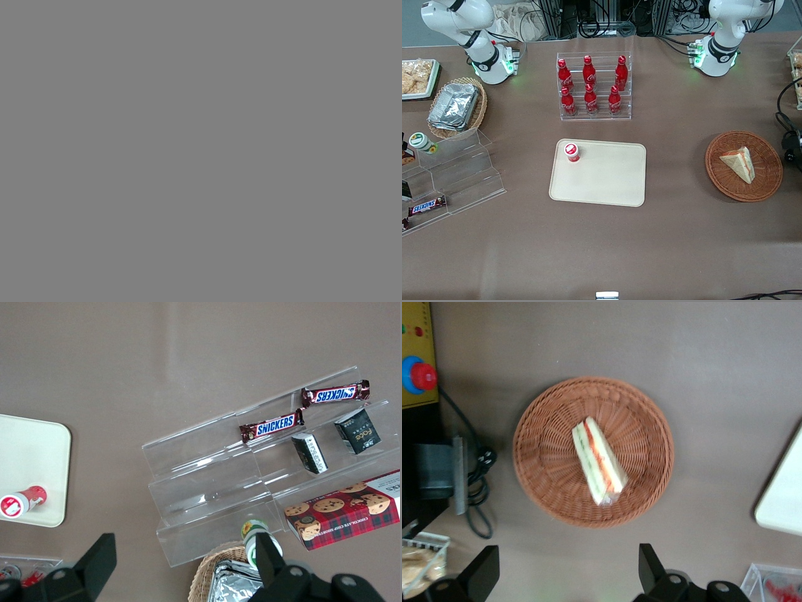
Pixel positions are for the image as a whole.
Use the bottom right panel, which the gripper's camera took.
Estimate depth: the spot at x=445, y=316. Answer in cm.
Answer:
I'd estimate 41.3 cm.
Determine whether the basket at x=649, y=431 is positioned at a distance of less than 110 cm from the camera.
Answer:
yes
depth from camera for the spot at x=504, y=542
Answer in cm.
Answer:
Around 56.7 cm.
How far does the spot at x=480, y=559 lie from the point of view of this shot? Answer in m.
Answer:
Its depth is about 0.124 m.
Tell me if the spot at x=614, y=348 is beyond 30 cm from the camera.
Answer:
yes
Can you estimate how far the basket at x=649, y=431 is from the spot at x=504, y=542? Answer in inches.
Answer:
Roughly 16.5 in.
